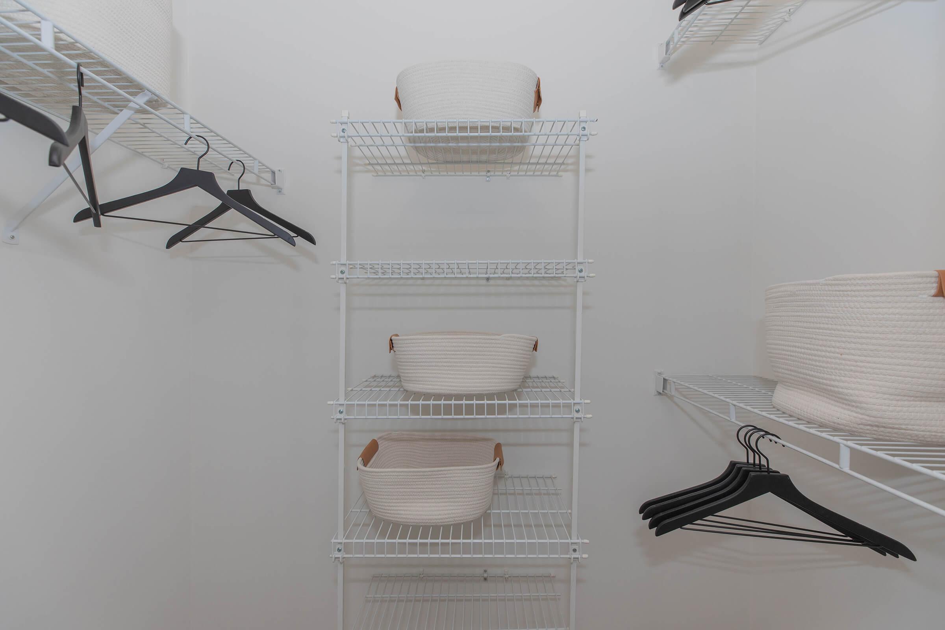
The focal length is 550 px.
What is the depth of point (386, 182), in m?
1.312
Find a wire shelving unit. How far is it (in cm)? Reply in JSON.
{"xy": [462, 269], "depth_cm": 128.9}
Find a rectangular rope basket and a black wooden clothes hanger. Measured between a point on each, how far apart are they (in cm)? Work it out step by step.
Rectangular rope basket: at (429, 476), depth ≈ 105.0 cm
Black wooden clothes hanger: at (774, 530), depth ≈ 107.9 cm
Difference in the image plane ≈ 68.8 cm
Depth difference = 107.9 - 105.0 = 2.9 cm
Distance = √(difference in the image plane² + depth difference²) = √(68.8² + 2.9²) = 68.9 cm
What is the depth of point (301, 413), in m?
1.328
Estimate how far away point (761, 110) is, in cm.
129.0
